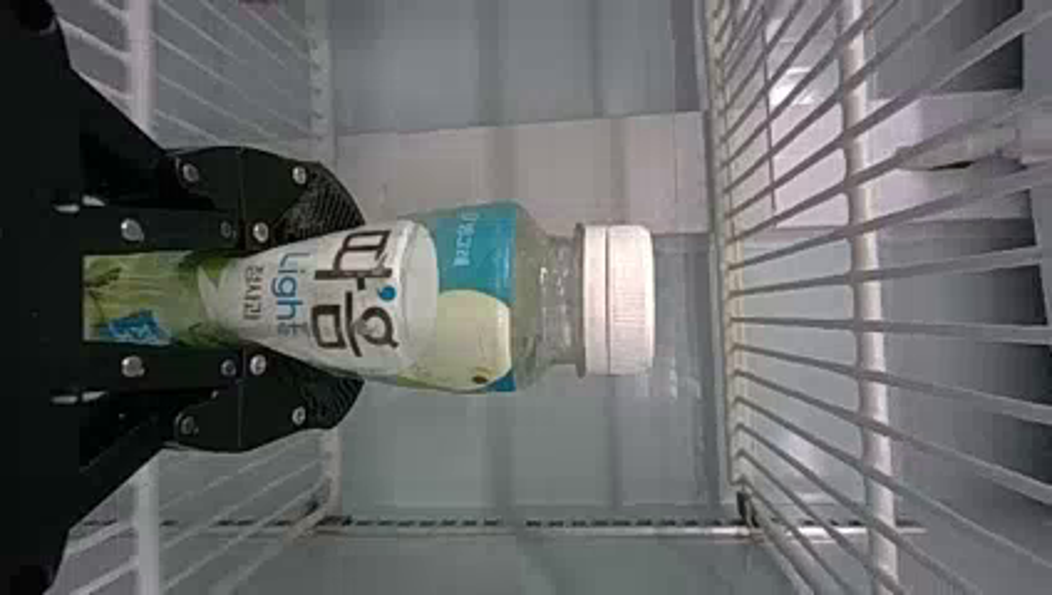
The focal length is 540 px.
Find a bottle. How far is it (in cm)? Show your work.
Pixel: (447, 301)
Opposite edges: (369, 226), (369, 375)
Size in the image = 375 - 226 = 149 px
Real size ≈ 3.8 cm
Depth = focal length × real size / size in the image = 540 × 3.8 / 149 = 13.8 cm
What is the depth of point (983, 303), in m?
0.36
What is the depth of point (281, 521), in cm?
36.0
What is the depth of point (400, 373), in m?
0.14
